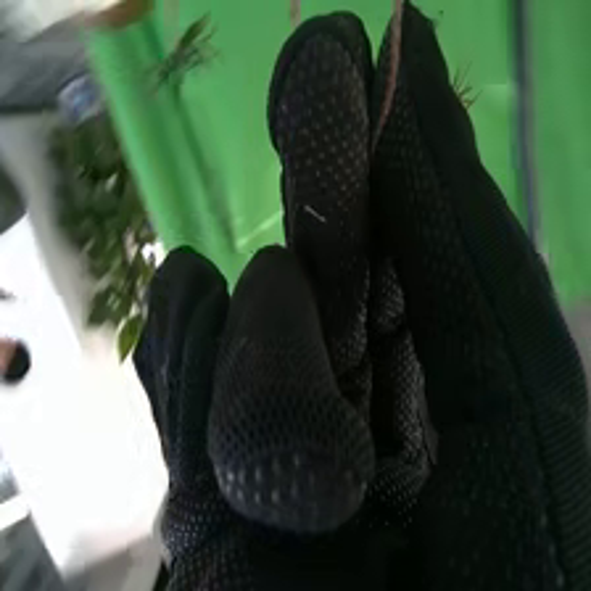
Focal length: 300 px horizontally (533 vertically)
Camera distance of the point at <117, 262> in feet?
approx. 8.4 feet

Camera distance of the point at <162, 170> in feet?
approx. 4.2 feet

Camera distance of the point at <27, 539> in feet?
approx. 9.5 feet

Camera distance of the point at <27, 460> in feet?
approx. 8.5 feet

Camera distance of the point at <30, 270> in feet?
approx. 7.5 feet

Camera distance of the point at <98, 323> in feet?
approx. 8.4 feet

